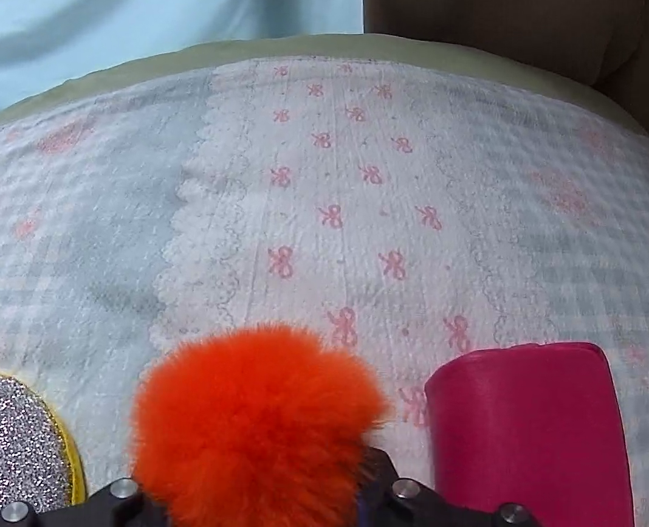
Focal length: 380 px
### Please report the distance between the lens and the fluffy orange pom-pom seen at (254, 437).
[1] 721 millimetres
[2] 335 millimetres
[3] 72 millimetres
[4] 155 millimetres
[3]

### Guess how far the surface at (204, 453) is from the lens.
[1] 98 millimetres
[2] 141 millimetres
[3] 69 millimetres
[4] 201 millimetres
[3]

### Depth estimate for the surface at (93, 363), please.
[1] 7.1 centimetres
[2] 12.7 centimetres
[2]

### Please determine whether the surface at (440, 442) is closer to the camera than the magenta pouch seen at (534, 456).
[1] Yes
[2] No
[2]

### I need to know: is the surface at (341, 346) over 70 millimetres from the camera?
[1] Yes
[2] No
[1]

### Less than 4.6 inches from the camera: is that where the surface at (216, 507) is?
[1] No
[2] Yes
[2]

